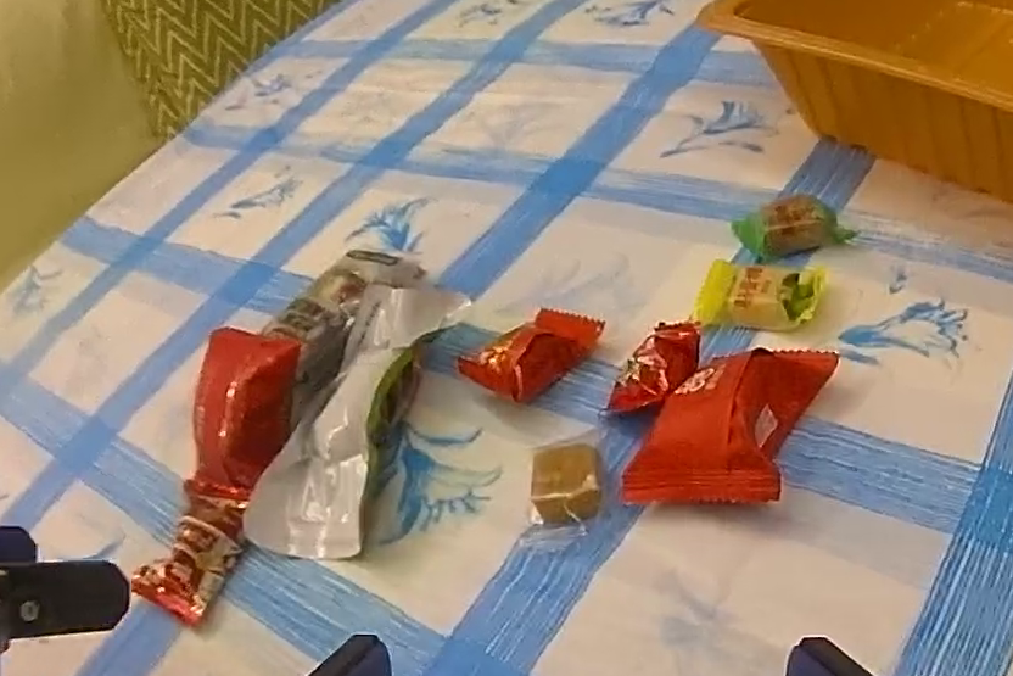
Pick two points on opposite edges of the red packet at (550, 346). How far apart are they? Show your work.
Actual span ≈ 4.7 cm
Edges: (483, 386), (596, 319)
Apparent span = √((596 − 483)² + (386 − 319)²) = 131 px
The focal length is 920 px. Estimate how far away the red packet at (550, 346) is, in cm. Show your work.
Depth = focal length × actual span ÷ apparent span = 920 × 4.7 ÷ 131 = 33.0 cm
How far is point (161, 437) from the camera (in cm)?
35.7
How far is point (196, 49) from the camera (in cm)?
118.1
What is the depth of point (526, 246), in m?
0.380
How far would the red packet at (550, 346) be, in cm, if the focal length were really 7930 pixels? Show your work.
Depth = focal length × actual span ÷ apparent span = 7930 × 4.7 ÷ 131 = 284.5 cm
